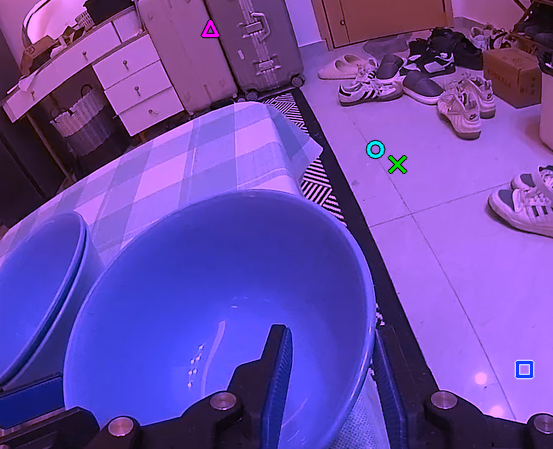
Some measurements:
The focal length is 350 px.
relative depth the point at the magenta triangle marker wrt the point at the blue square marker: 42.9 in.
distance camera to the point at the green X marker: 45.1 in.
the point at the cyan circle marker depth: 49.1 in.
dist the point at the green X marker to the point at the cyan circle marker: 5.3 in.
